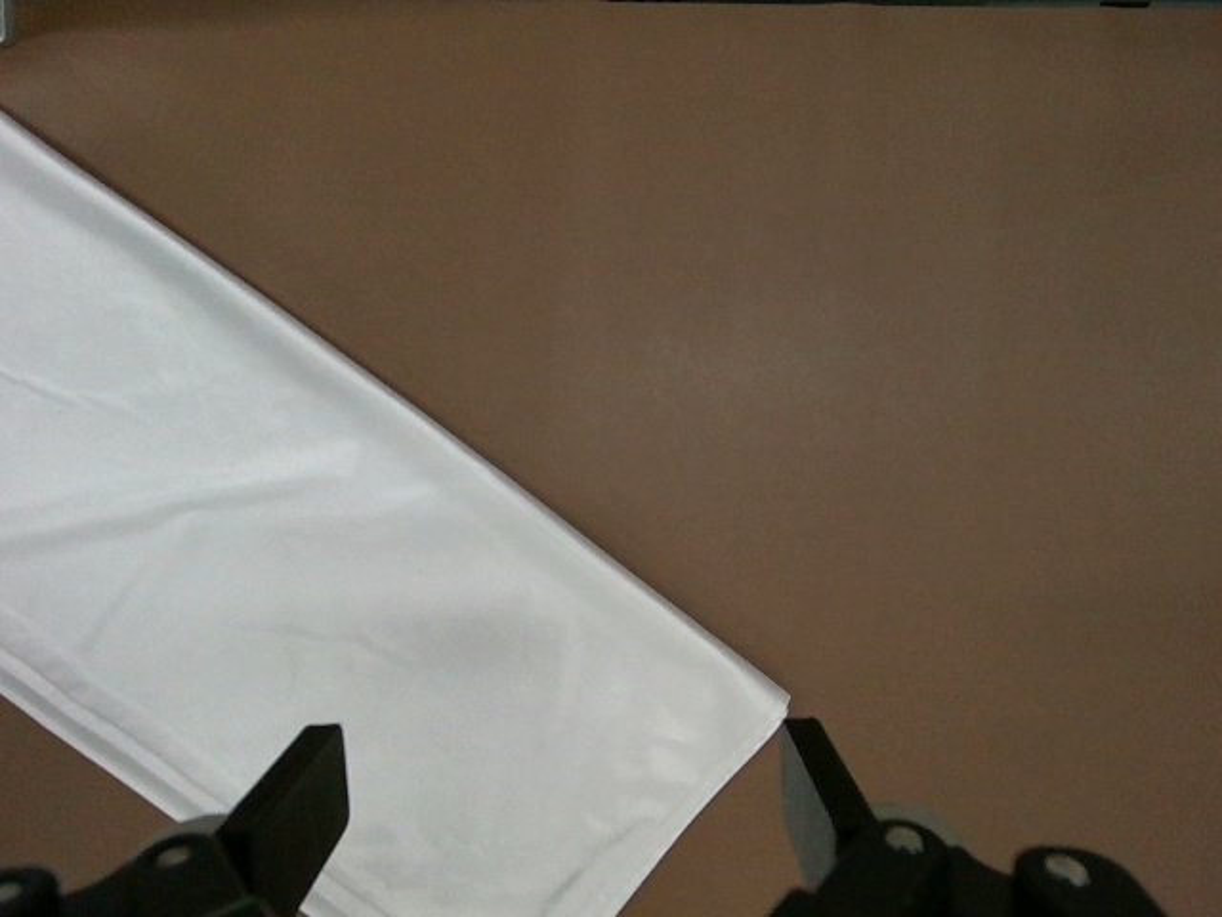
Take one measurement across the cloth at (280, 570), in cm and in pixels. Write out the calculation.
True size: about 36.3 cm
Edges: (127, 782), (403, 402)
Size in pixels = sqrt((403 - 127)^2 + (782 - 402)^2) = 470 px
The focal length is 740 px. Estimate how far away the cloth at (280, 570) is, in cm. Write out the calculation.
Depth = focal length * true size / size in pixels = 740 * 36.3 / 470 = 57.2 cm
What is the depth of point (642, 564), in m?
0.565
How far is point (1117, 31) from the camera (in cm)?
55.7
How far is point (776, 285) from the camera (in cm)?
56.1
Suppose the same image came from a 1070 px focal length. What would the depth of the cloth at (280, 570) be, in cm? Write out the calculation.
Depth = focal length * true size / size in pixels = 1070 * 36.3 / 470 = 82.6 cm
